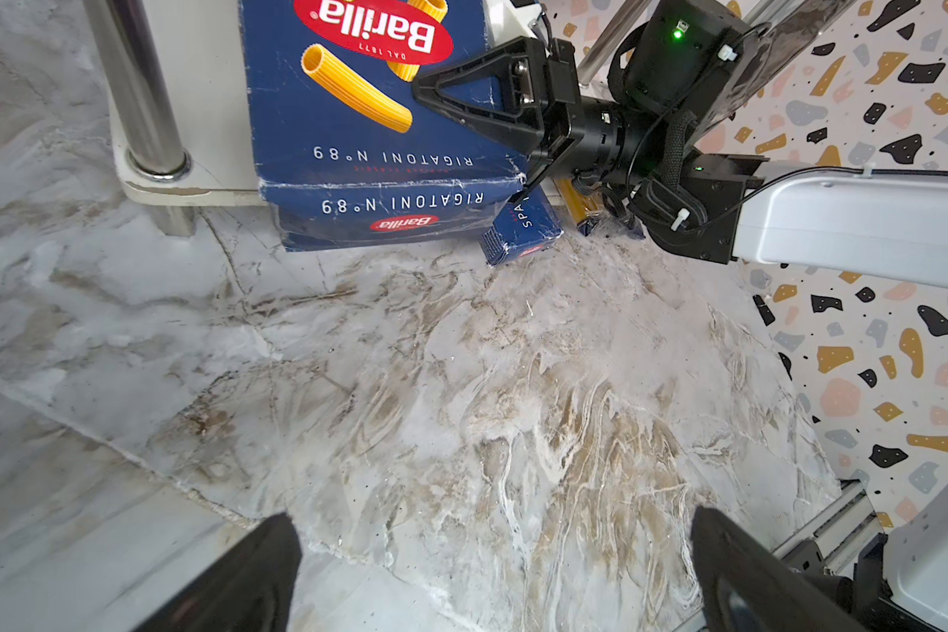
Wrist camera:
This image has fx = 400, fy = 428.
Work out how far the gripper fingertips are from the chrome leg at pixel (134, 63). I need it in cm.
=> 23.3 cm.
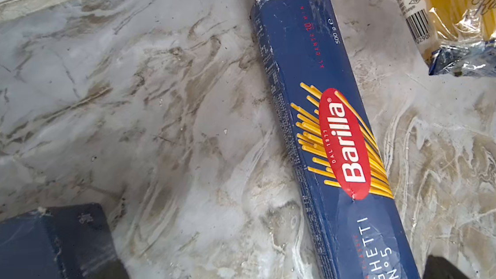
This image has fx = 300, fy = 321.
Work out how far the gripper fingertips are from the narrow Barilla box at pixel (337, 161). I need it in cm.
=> 14.1 cm.
